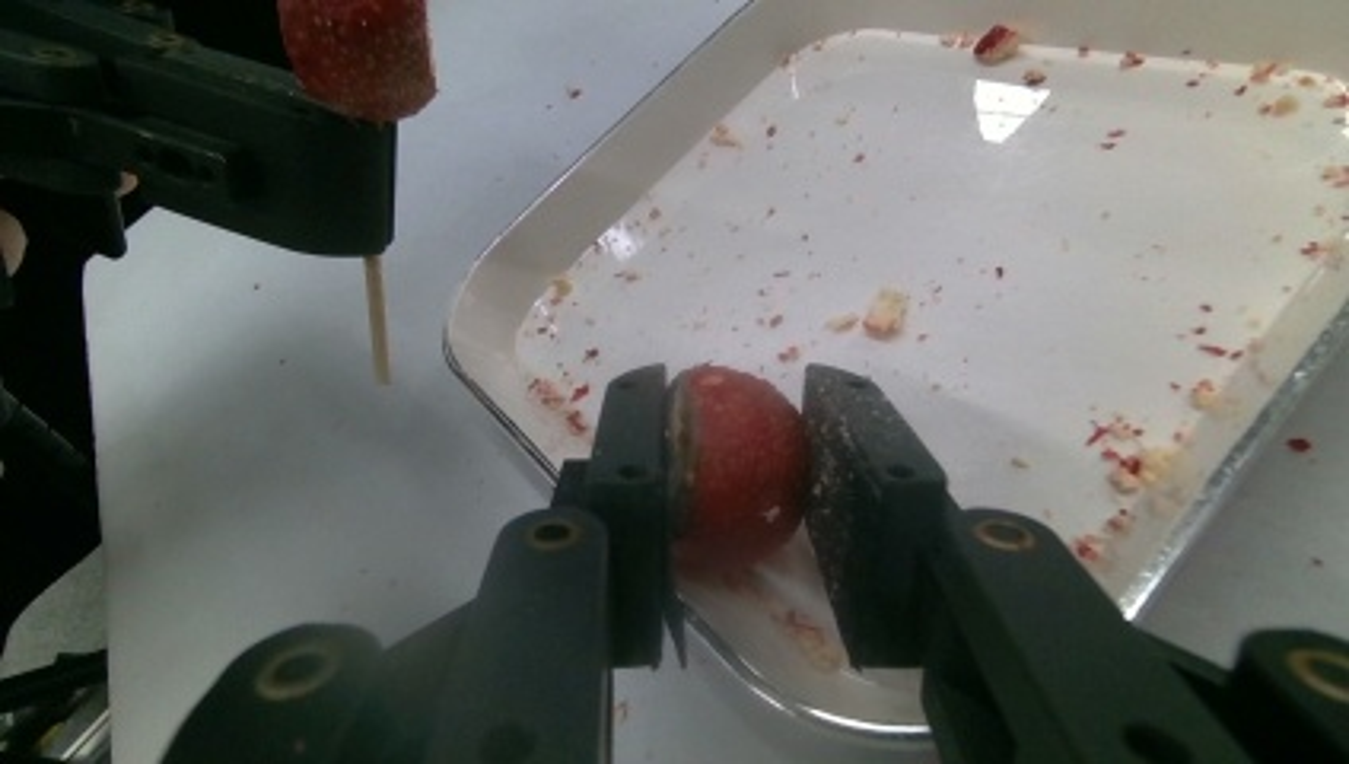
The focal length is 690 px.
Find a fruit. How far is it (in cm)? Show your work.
Pixel: (357, 39)
Endpoints: (291, 60), (431, 60)
Size in pixels = 431 - 291 = 140 px
True size: about 1.8 cm
Distance = focal length * true size / size in pixels = 690 * 1.8 / 140 = 8.9 cm
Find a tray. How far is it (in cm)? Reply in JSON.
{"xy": [1089, 192], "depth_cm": 12.5}
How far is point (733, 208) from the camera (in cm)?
16.7
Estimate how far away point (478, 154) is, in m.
0.25
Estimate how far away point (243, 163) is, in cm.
10.3
